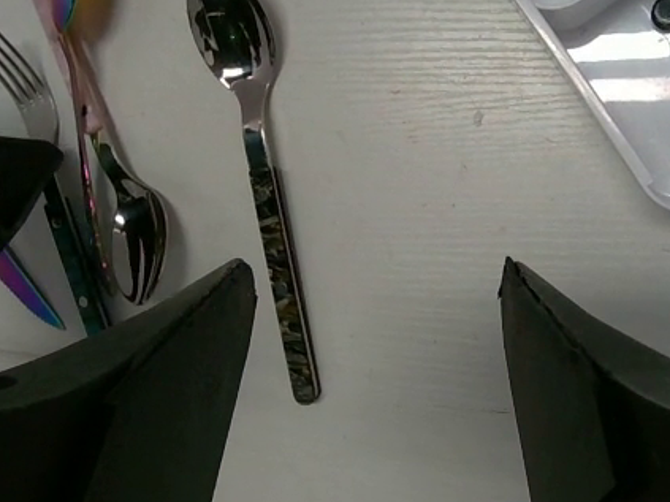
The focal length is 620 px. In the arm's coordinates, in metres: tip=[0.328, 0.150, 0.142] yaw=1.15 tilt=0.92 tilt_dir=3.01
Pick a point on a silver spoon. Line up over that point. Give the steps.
Silver spoon: at (232, 29)
Where the gripper would land: (489, 239)
Gap right in the image ≈ -0.114 m
Gap up in the image ≈ 0.093 m
Image right, in the arm's axes = (cos(yaw), sin(yaw)) = (cos(1.15), sin(1.15)) = (0.408, 0.913)
Image up, in the arm's axes = (-sin(yaw), cos(yaw)) = (-0.913, 0.408)
Move = gap right × image right + gap up × image up = -0.114 × (0.408, 0.913) + 0.093 × (-0.913, 0.408) = (-0.131, -0.066) m
Goal = tip + move = (0.328, 0.150) + (-0.131, -0.066) = (0.197, 0.084) m
Length of the move = √((-0.131)² + (-0.066)²) = 0.147 m
Lined up to begin with (within 0.02 m)? 0.147 ≥ 0.02, so no
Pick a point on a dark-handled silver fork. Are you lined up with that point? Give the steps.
Dark-handled silver fork: at (24, 84)
Where the gripper would land: (489, 239)
Gap right in the image ≈ -0.267 m
Gap up in the image ≈ 0.079 m
Image right, in the arm's axes = (cos(yaw), sin(yaw)) = (cos(1.15), sin(1.15)) = (0.408, 0.913)
Image up, in the arm's axes = (-sin(yaw), cos(yaw)) = (-0.913, 0.408)
Move = gap right × image right + gap up × image up = -0.267 × (0.408, 0.913) + 0.079 × (-0.913, 0.408) = (-0.181, -0.212) m
Goal = tip + move = (0.328, 0.150) + (-0.181, -0.212) = (0.147, -0.062) m
Length of the move = √((-0.181)² + (-0.212)²) = 0.279 m
Lined up (within 0.02 m)? 0.279 ≥ 0.02, so no
